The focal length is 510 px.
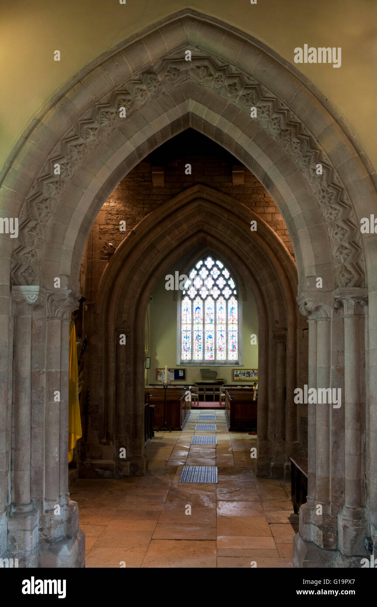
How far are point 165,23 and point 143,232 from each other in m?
4.33

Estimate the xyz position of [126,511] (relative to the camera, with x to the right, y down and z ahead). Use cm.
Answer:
(-77, 255, 621)

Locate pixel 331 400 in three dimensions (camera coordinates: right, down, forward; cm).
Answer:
(115, 78, 408)

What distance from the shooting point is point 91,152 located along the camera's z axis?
448 centimetres

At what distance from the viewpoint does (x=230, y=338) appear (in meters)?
17.1

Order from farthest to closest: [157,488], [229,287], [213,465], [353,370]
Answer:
[229,287]
[213,465]
[157,488]
[353,370]

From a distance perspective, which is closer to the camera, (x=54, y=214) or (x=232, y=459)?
(x=54, y=214)

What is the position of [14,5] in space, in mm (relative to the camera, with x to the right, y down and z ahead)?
(-1379, -2363, 4008)

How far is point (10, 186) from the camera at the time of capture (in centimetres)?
386

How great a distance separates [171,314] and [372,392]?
1349cm

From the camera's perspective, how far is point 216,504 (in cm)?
655

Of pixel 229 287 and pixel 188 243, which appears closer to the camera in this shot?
pixel 188 243

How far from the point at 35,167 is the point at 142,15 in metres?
1.49

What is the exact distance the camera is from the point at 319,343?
4211 mm

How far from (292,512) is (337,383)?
2974mm

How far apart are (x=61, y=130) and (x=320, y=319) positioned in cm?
261

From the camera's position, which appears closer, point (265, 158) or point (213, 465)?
point (265, 158)

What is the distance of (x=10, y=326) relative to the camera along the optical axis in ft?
12.9

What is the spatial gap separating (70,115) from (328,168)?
6.95 ft

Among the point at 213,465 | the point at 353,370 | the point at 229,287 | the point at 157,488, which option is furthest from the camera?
the point at 229,287

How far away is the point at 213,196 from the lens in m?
8.25

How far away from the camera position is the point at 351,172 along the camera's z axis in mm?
3904

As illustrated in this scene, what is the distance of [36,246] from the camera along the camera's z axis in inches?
162
